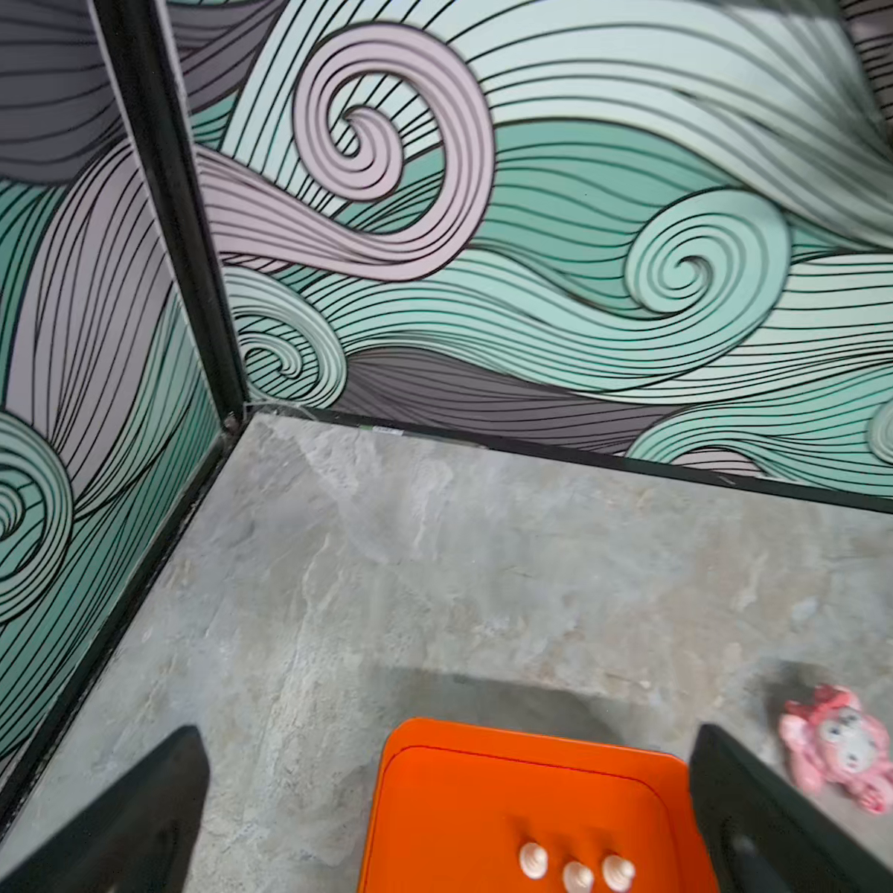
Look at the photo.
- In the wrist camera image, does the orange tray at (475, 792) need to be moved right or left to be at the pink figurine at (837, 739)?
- Right
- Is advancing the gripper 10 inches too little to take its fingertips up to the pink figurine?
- No
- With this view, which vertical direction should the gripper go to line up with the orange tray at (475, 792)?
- Down
